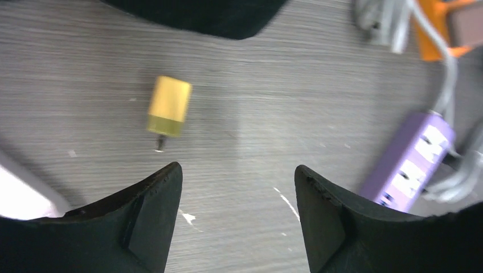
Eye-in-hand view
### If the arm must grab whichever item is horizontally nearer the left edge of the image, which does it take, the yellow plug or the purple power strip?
the yellow plug

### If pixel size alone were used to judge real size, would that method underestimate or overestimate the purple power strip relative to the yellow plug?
underestimate

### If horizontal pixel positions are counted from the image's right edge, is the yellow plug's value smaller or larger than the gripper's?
larger

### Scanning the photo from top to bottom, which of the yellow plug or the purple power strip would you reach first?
the yellow plug

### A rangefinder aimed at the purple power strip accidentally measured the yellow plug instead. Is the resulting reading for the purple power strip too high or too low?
too low

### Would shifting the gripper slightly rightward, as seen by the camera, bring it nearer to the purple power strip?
yes

